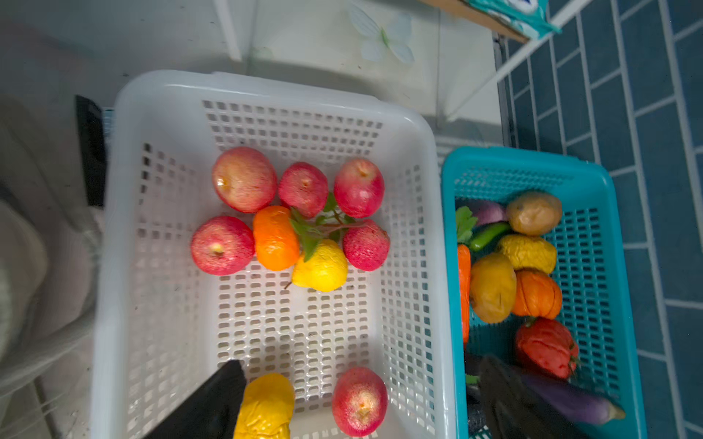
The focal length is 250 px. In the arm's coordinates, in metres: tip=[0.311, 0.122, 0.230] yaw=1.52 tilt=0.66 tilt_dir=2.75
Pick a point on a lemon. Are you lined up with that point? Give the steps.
Lemon: pixel (322, 266)
Going straight down, the gripper lands at: (310, 301)
Offset right in the image ≈ 0.007 m
Offset up in the image ≈ 0.039 m
Image right, in the arm's axes = (cos(yaw), sin(yaw)) = (cos(1.52), sin(1.52)) = (0.051, 0.999)
Image up, in the arm's axes = (-sin(yaw), cos(yaw)) = (-0.999, 0.051)
Move = offset right × image right + offset up × image up = 0.007 × (0.051, 0.999) + 0.039 × (-0.999, 0.051) = (-0.039, 0.009) m
Goal = tip + move = (0.311, 0.122) + (-0.039, 0.009) = (0.272, 0.131) m
Distance to move = √((-0.039)² + 0.009²) = 0.040 m
Lined up (within 0.02 m)? 0.040 ≥ 0.02, so no
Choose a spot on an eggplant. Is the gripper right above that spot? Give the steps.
Eggplant: pixel (571, 399)
Going straight down, the gripper lands at: (310, 301)
Offset right in the image ≈ 0.294 m
Offset up in the image ≈ -0.104 m
Image right, in the arm's axes = (cos(yaw), sin(yaw)) = (cos(1.52), sin(1.52)) = (0.051, 0.999)
Image up, in the arm's axes = (-sin(yaw), cos(yaw)) = (-0.999, 0.051)
Move = offset right × image right + offset up × image up = 0.294 × (0.051, 0.999) + (-0.104) × (-0.999, 0.051) = (0.119, 0.288) m
Goal = tip + move = (0.311, 0.122) + (0.119, 0.288) = (0.430, 0.410) m
Distance to move = √(0.119² + 0.288²) = 0.312 m
Lined up (within 0.02 m)? 0.312 ≥ 0.02, so no
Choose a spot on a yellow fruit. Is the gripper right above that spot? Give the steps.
Yellow fruit: pixel (266, 407)
Going straight down, the gripper lands at: (310, 301)
Offset right in the image ≈ -0.041 m
Offset up in the image ≈ -0.076 m
Image right, in the arm's axes = (cos(yaw), sin(yaw)) = (cos(1.52), sin(1.52)) = (0.051, 0.999)
Image up, in the arm's axes = (-sin(yaw), cos(yaw)) = (-0.999, 0.051)
Move = offset right × image right + offset up × image up = -0.041 × (0.051, 0.999) + (-0.076) × (-0.999, 0.051) = (0.074, -0.045) m
Goal = tip + move = (0.311, 0.122) + (0.074, -0.045) = (0.385, 0.077) m
Distance to move = √(0.074² + (-0.045)²) = 0.087 m
Lined up (within 0.02 m)? 0.087 ≥ 0.02, so no
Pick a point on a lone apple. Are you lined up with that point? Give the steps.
Lone apple: pixel (359, 400)
Going straight down, the gripper lands at: (310, 301)
Offset right in the image ≈ 0.046 m
Offset up in the image ≈ -0.085 m
Image right, in the arm's axes = (cos(yaw), sin(yaw)) = (cos(1.52), sin(1.52)) = (0.051, 0.999)
Image up, in the arm's axes = (-sin(yaw), cos(yaw)) = (-0.999, 0.051)
Move = offset right × image right + offset up × image up = 0.046 × (0.051, 0.999) + (-0.085) × (-0.999, 0.051) = (0.087, 0.042) m
Goal = tip + move = (0.311, 0.122) + (0.087, 0.042) = (0.398, 0.164) m
Distance to move = √(0.087² + 0.042²) = 0.097 m
Lined up (within 0.02 m)? 0.097 ≥ 0.02, so no
